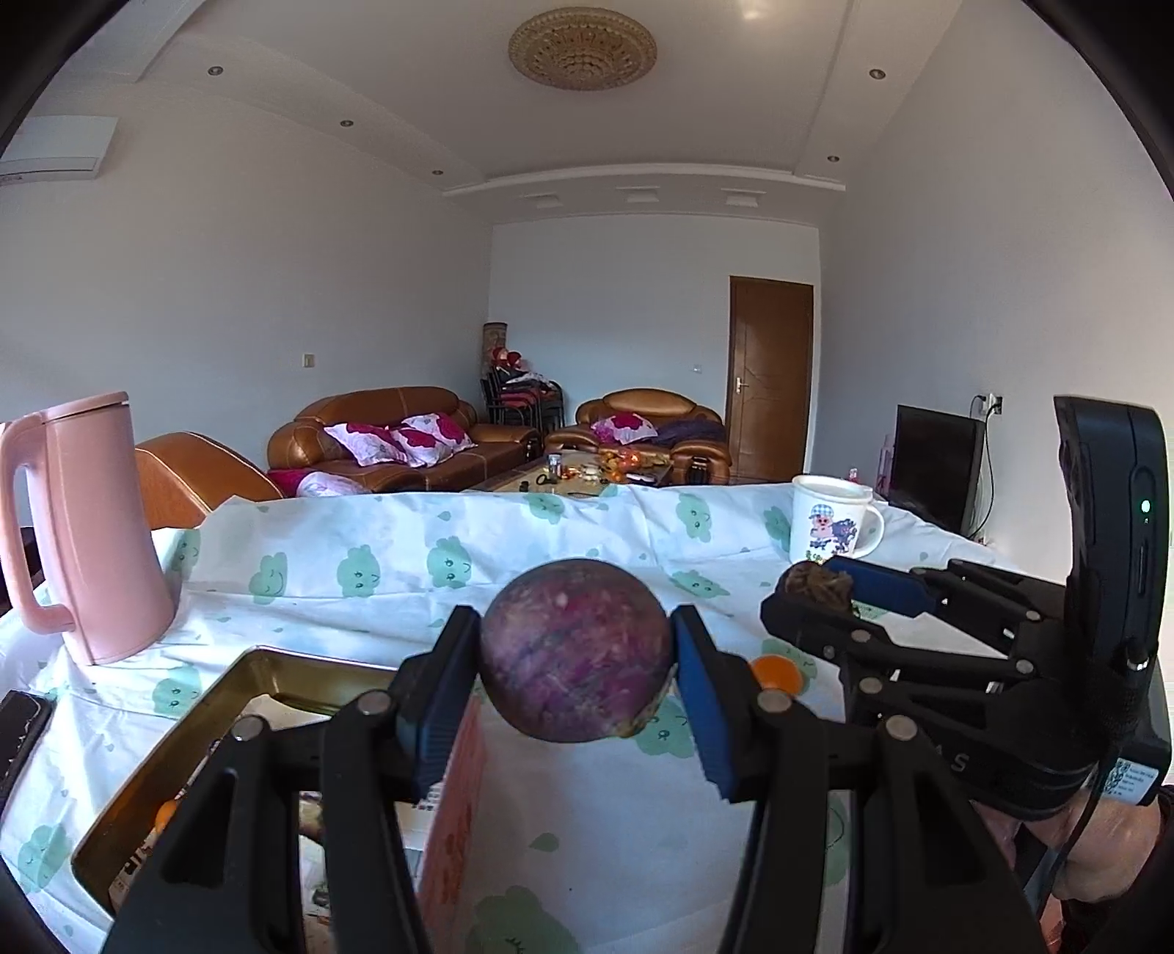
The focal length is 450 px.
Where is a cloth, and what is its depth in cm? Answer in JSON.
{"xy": [609, 846], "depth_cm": 15.8}
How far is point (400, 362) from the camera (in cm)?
334.8
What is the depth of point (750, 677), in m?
0.084
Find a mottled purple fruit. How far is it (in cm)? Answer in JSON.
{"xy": [577, 641], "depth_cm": 9.3}
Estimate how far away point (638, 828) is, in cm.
16.8
